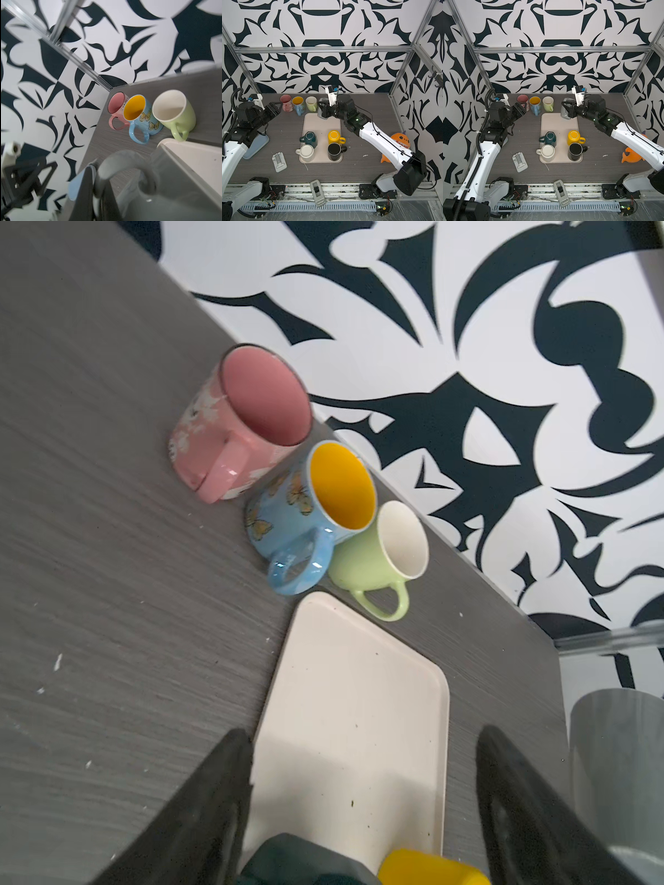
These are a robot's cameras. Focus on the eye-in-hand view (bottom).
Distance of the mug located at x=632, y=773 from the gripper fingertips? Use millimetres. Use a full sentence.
The mug located at x=632, y=773 sits 224 mm from the gripper's fingertips.

